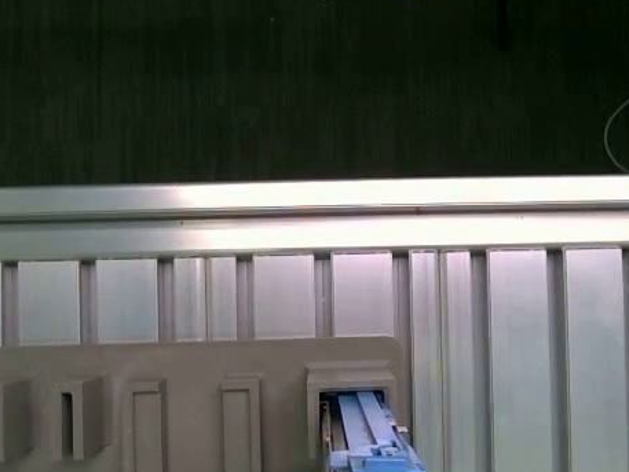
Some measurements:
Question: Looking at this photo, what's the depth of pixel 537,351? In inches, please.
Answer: about 10.6 in

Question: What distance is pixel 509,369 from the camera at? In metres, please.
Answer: about 0.269 m

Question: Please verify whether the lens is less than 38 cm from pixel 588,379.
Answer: yes

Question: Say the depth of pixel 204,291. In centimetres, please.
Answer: about 27.6 cm

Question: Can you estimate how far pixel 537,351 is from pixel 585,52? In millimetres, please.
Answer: about 1060 mm

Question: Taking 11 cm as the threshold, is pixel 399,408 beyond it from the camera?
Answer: yes

